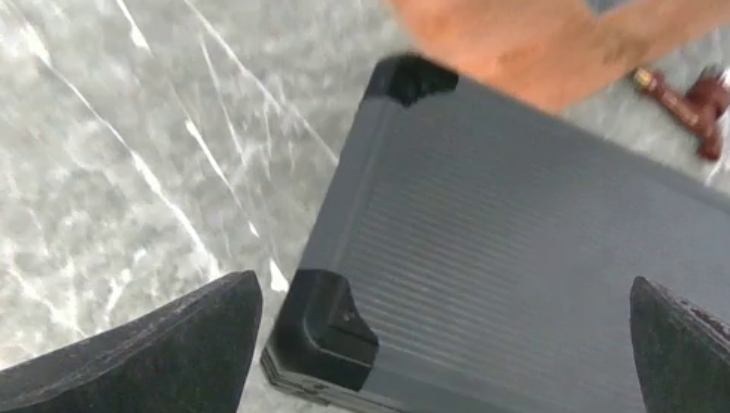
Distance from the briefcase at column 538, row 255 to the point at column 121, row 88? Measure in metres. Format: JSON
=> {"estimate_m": 0.296}
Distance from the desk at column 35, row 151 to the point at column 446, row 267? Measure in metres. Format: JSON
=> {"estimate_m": 0.267}
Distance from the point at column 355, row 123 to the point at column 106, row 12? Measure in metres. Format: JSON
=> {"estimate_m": 0.212}
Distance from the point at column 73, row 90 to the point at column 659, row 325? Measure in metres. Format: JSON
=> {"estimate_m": 0.423}
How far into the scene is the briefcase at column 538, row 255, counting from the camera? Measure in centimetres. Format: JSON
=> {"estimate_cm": 36.5}
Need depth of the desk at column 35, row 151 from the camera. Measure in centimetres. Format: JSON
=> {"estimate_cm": 43.1}
